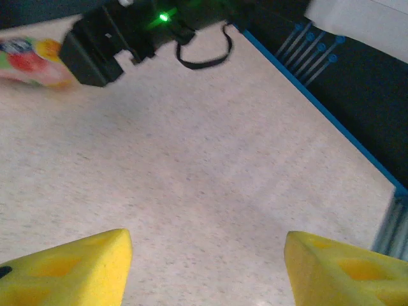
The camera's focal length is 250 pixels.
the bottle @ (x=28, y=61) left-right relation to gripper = Left
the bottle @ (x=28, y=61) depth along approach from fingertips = 28 centimetres
